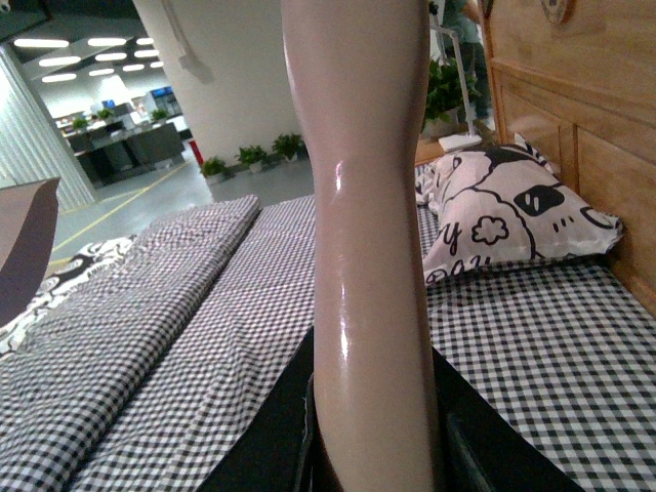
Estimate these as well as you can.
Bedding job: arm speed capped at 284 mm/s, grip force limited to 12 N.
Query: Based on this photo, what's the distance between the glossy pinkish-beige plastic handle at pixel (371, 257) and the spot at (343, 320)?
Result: 0.014 m
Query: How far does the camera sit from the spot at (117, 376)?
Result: 0.850 m
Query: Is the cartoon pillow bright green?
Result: No, it's pale pink with black line art.
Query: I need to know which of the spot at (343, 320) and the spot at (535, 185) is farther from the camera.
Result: The spot at (535, 185)
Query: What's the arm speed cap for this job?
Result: 284 mm/s
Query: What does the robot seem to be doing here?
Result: It seems to be holding a long, glossy pinkish-beige object over a bed, but the goal isn't clear.
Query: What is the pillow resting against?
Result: The wooden headboard.
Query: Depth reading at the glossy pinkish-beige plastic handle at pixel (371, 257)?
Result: 0.082 m
